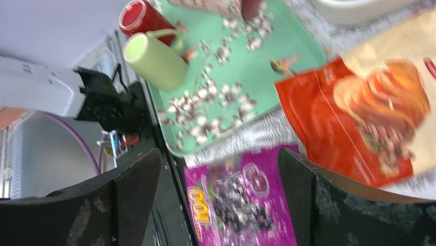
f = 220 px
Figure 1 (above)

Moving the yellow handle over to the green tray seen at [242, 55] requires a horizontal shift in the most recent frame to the right.
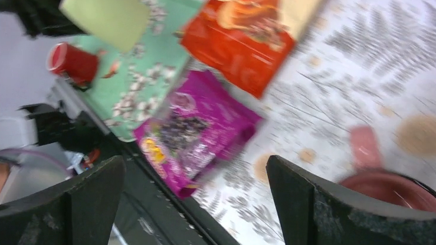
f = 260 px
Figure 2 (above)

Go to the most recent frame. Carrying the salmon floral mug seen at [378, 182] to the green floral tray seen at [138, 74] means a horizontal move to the left in the frame.
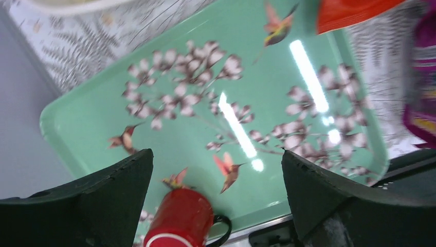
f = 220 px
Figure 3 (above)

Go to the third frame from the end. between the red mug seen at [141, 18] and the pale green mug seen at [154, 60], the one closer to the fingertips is the pale green mug.
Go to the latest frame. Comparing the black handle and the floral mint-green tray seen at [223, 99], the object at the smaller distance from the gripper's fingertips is the floral mint-green tray.
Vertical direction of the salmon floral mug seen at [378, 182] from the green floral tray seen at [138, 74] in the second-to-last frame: down
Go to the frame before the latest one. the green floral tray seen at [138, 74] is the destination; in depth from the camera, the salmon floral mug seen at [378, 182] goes farther
